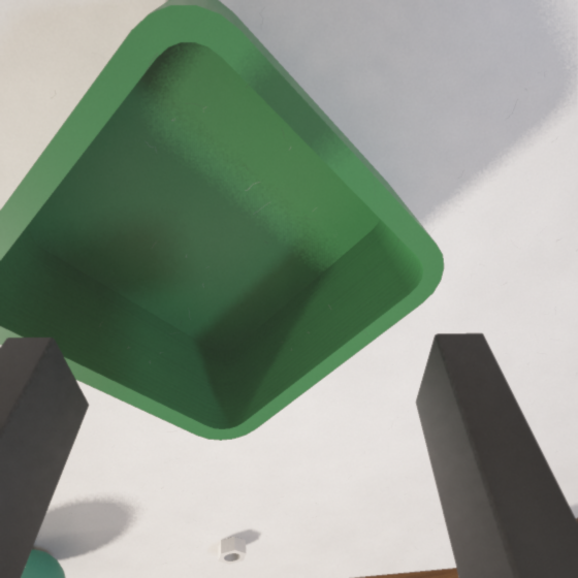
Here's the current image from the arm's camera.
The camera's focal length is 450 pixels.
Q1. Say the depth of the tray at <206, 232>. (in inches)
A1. roughly 6.1 inches

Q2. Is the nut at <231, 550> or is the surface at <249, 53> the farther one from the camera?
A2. the nut at <231, 550>

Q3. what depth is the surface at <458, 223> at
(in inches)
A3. roughly 6.6 inches

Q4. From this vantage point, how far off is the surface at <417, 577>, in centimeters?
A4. roughly 35.9 centimeters

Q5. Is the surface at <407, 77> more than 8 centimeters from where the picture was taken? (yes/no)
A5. yes

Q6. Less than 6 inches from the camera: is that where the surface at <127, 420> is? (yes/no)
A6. no

